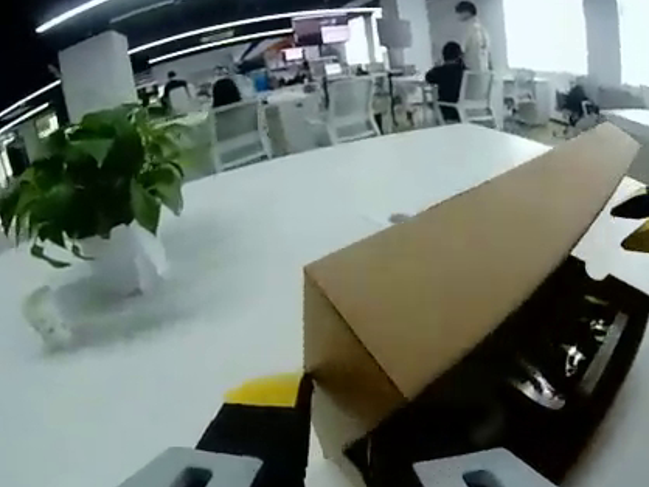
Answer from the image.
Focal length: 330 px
[request] I'd like the distance from the camera to pixel x=97, y=368. (Unit: feet) Format: JSON
[reply] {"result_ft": 1.1}
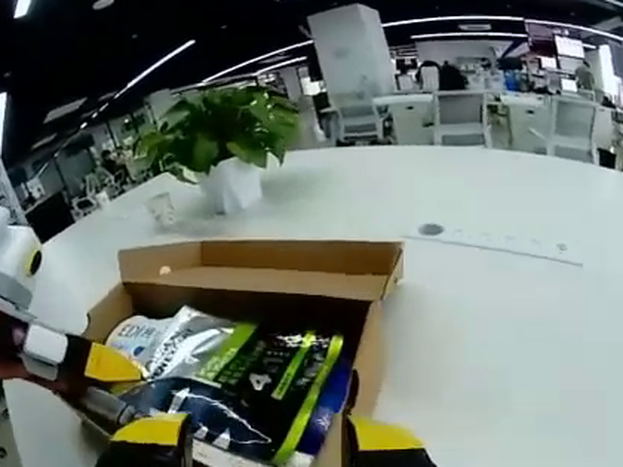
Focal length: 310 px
[request] I'd like the distance from the camera to pixel x=269, y=359. (Unit: feet) Format: JSON
[reply] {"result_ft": 0.7}
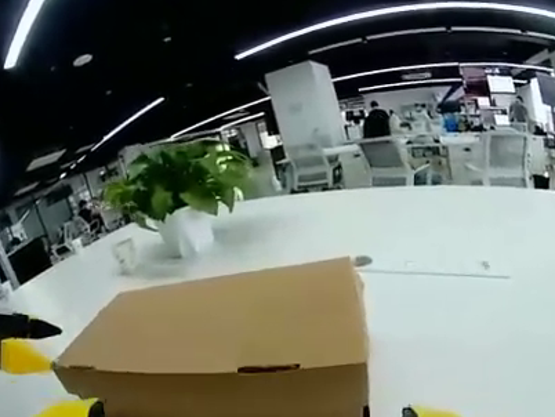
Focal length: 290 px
[request] I'd like the distance from the camera to pixel x=122, y=391. (Unit: feet) Format: JSON
[reply] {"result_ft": 0.6}
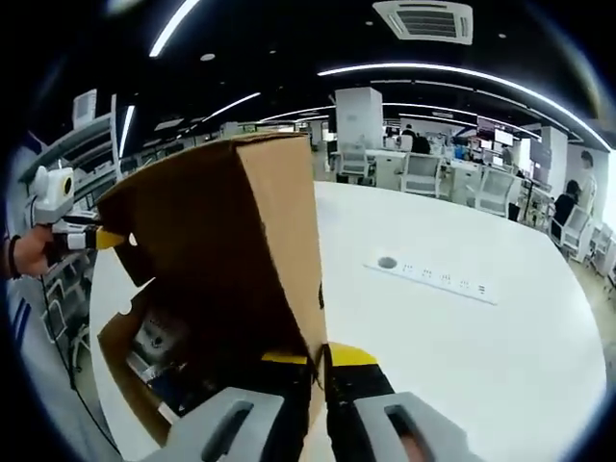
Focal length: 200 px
[request] I'd like the distance from the camera to pixel x=470, y=333. (Unit: feet) Format: JSON
[reply] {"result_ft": 0.7}
